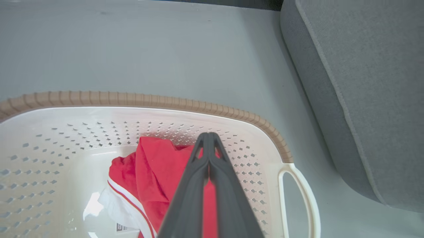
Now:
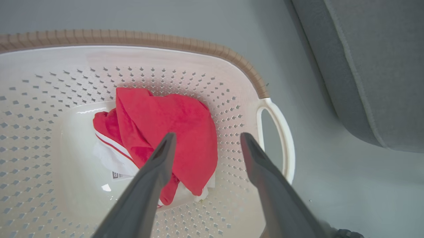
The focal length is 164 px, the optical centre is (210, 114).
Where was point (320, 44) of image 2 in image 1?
[320, 102]
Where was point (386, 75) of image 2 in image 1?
[383, 138]
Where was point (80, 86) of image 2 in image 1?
[104, 131]
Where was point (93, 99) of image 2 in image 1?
[110, 143]
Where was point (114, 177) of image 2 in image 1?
[117, 229]
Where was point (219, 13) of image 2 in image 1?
[232, 68]
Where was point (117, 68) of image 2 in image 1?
[150, 122]
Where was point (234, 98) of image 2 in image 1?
[253, 155]
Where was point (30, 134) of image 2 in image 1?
[38, 175]
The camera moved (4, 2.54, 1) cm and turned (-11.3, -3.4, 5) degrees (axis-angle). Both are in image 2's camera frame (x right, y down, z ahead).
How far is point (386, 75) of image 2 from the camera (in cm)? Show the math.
Match in image 1: (383, 138)
Lens distortion: too large to triangulate
Estimated depth ≈ 23.5 cm
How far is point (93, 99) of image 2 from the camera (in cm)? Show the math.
Match in image 1: (110, 143)
Lens distortion: small
Without the rotation = (110, 143) rotated by (11.3, 3.4, -5) degrees = (126, 118)
Parallax in x = 126 - 93 = 33 px
Pixels from centre = 126 - 210 = -84 px
Depth = (focal length × move right - pixels from centre × move ahead) / parallax = (164 × 4 - (-84) × 1) / 33 = (656 - (-84)) / 33 = 740 / 33 = 22.4 cm
